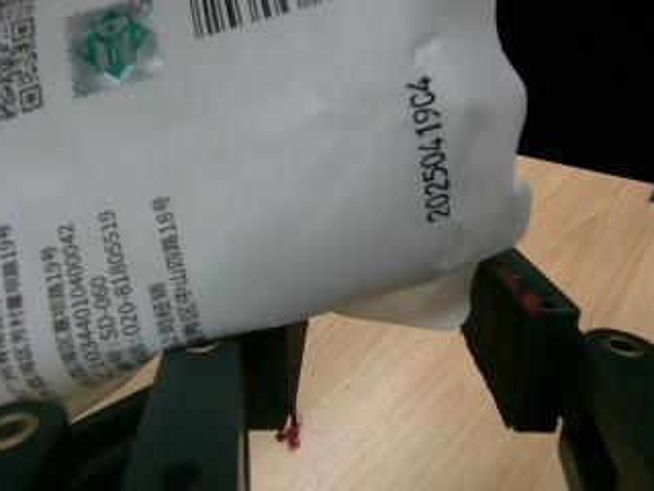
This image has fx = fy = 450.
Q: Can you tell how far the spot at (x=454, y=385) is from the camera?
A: 20.5 centimetres
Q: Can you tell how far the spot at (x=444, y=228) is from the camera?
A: 6.2 centimetres
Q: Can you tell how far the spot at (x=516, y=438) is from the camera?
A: 18.1 centimetres
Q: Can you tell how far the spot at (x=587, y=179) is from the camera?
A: 37.0 centimetres
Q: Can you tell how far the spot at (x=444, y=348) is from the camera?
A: 22.5 centimetres
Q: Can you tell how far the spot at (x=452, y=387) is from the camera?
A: 20.4 centimetres
